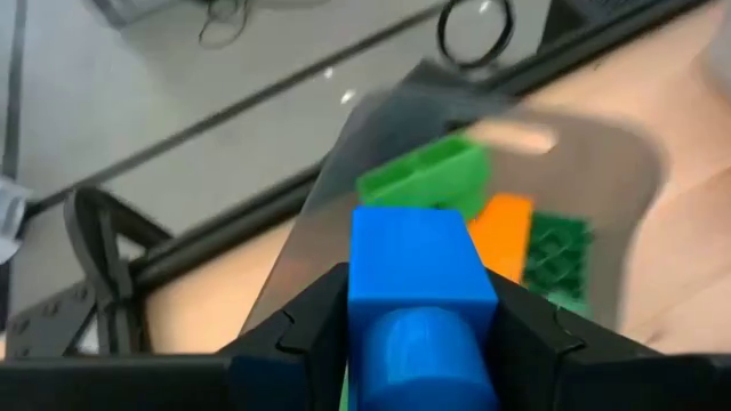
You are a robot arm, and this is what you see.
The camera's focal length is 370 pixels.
offset fingertips→the green block at (432, 177), gripper frame, all three axes
[cm] No need to be exact. Use a full sentence.

The three-part move needed to put the fingertips on the green block at (432, 177) is 2 centimeters right, 1 centimeter up and 7 centimeters forward.

How far from the camera would you say the blue block at (423, 371) is? [cm] No need to be exact. Use a full sentence.

The blue block at (423, 371) appears at a camera distance of 6 centimeters.

